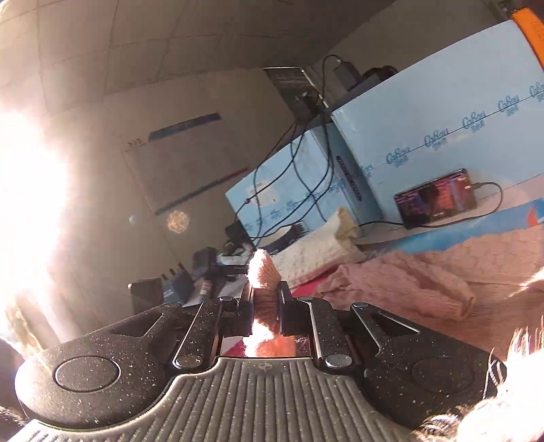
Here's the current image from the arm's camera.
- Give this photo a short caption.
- Robot gripper facing rumpled pink fabric
- Give me the depth of the point seen at [315, 251].
- In camera coordinates, the point seen at [315, 251] has a depth of 0.48 meters.
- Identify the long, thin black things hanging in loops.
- They are black cables.
- From this vantage point, how far off is point [240, 158]?
- The range from the camera to point [240, 158] is 2.64 meters.
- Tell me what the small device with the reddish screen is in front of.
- a light blue panel with repeated lettering
- Point [166, 125] — depth?
- From where the picture was taken, point [166, 125] is about 2.26 meters away.
- Between point [387, 269] and the lit phone seen at [435, 198], what's closest to the camera?
- Of point [387, 269] and the lit phone seen at [435, 198], the shallower in depth is point [387, 269].
